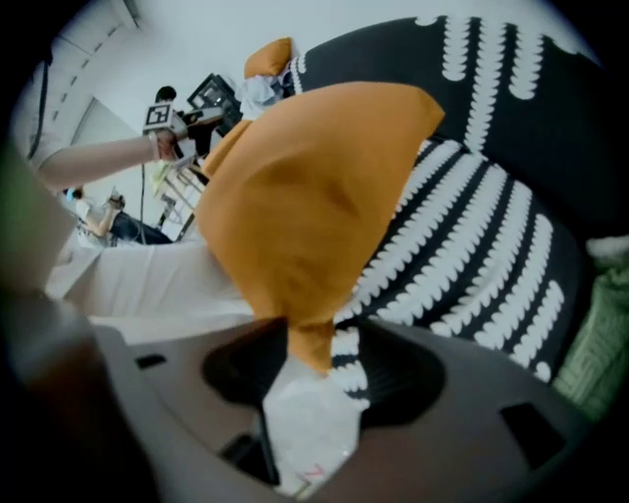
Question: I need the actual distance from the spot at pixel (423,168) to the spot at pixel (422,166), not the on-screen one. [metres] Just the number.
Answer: 0.007

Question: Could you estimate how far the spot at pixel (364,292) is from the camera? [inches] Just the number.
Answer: 8.4

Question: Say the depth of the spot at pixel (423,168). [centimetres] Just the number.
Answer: 25.5

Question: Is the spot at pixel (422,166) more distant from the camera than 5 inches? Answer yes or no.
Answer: Yes.

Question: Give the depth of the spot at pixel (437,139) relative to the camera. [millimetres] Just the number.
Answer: 271

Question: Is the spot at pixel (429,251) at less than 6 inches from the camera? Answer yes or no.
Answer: No.

